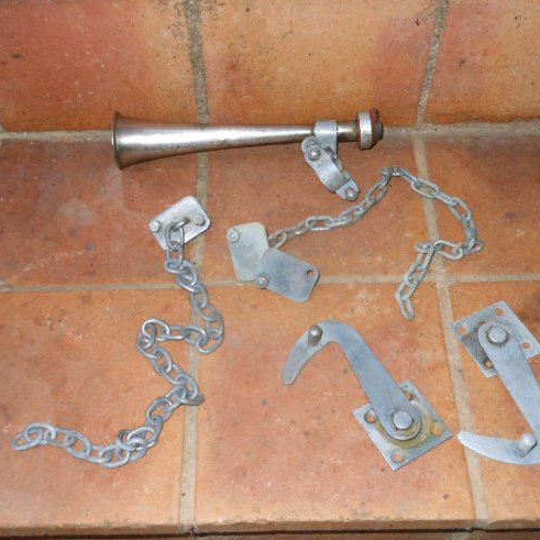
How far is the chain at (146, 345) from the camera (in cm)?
62.1
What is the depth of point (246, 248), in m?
0.62
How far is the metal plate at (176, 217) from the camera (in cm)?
64.6
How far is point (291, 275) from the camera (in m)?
0.65
